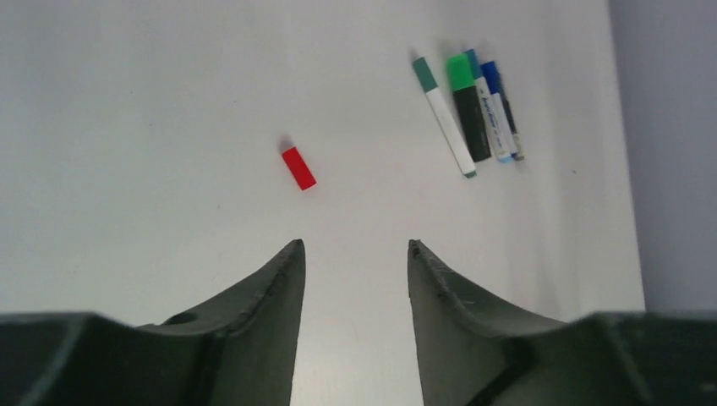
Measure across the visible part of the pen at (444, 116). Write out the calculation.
Actual span ≈ 12.2 cm
Edge pixels: (417, 58), (472, 176)
Span in pixels = √((472 − 417)² + (176 − 58)²) = 130 px
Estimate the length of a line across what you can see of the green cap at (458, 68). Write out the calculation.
Actual span ≈ 3.1 cm
Edge pixels: (455, 56), (463, 88)
Span in pixels = √((463 − 455)² + (88 − 56)²) = 33 px
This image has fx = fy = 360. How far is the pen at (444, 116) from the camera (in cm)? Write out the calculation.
Depth = focal length × actual span ÷ span in pixels = 360 × 12.2 ÷ 130 = 33.8 cm
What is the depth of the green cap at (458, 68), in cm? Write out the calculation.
Depth = focal length × actual span ÷ span in pixels = 360 × 3.1 ÷ 33 = 33.8 cm
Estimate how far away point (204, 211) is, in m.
0.23
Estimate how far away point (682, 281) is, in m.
0.56
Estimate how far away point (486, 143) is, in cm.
36.1
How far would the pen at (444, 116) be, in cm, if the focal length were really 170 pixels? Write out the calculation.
Depth = focal length × actual span ÷ span in pixels = 170 × 12.2 ÷ 130 = 16.0 cm
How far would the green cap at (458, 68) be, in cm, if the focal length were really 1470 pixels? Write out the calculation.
Depth = focal length × actual span ÷ span in pixels = 1470 × 3.1 ÷ 33 = 138.1 cm
